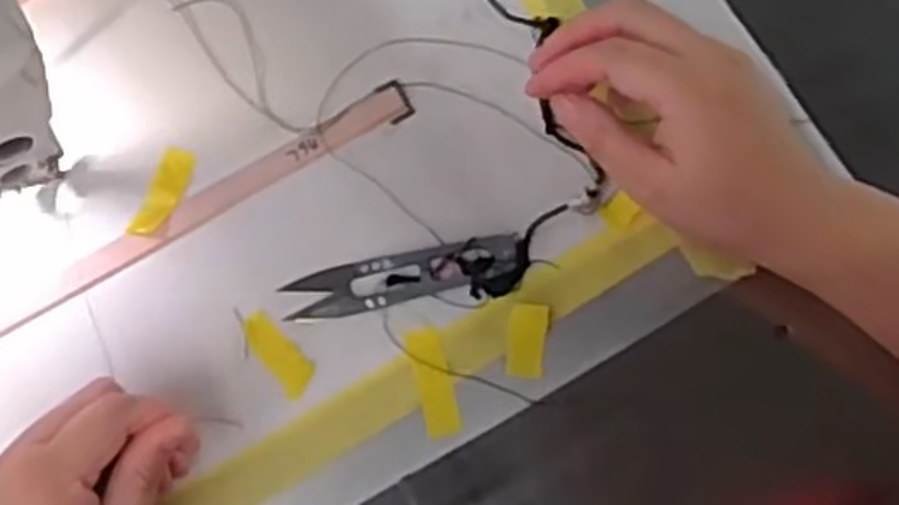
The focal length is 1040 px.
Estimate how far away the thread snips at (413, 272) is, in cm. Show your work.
Opposite edges: (278, 291), (517, 243)
Actual span ≈ 10.7 cm
Apparent span = sqrt((517 - 278)^2 + (291 - 243)^2) = 244 px
Distance from the camera = focal length * actual span / apparent span = 1040 * 10.7 / 244 = 45.6 cm
